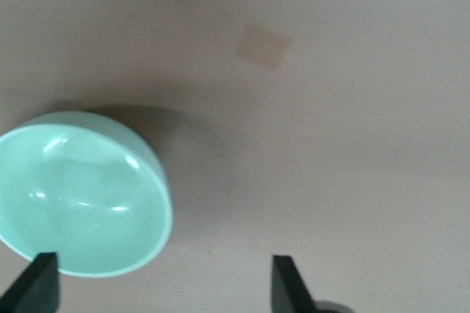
Input: How much do the fingers need to go left or right to get in line with the pale green bowl @ (70, 184)? Reply in plain English.
Output: Estimate: 3.4 inches to the left.
Input: How far must I push the gripper forward so the fingertips line up with the pale green bowl @ (70, 184)? Reply in plain English.
Output: I'd say 6.2 inches.
